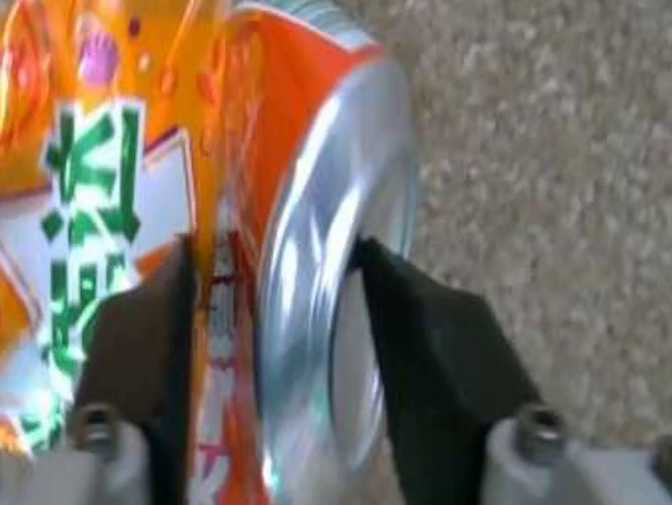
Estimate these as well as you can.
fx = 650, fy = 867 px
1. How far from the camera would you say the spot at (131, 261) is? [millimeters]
127 mm
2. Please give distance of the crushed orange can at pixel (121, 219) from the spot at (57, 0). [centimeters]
4.0 cm
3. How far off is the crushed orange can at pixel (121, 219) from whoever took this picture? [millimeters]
127 mm
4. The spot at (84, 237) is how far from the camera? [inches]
5.1 in
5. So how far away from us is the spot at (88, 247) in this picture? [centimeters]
12.8 cm
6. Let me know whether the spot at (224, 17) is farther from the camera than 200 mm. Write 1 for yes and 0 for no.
0
